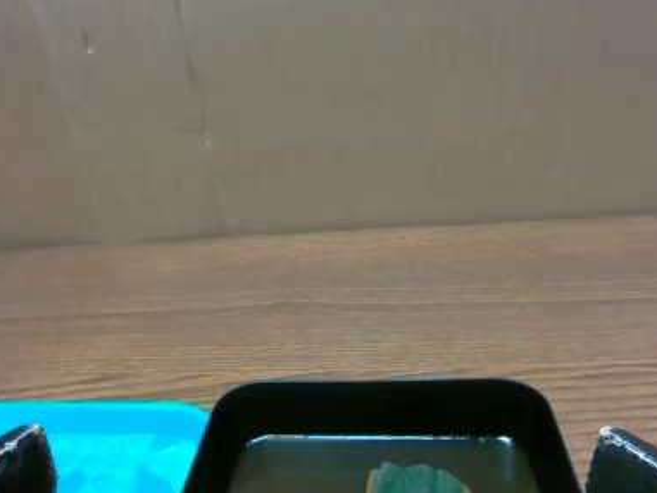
[request] Who is nearer to the camera, the surface at (362, 138) or the surface at (618, 324)?
[reply] The surface at (618, 324).
[request] Of the surface at (143, 237) and the surface at (285, 297), which lies nearer to the camera?
[reply] The surface at (285, 297).
[request] Nearer to camera: the surface at (68, 178), or the surface at (176, 328)?
[reply] The surface at (176, 328).
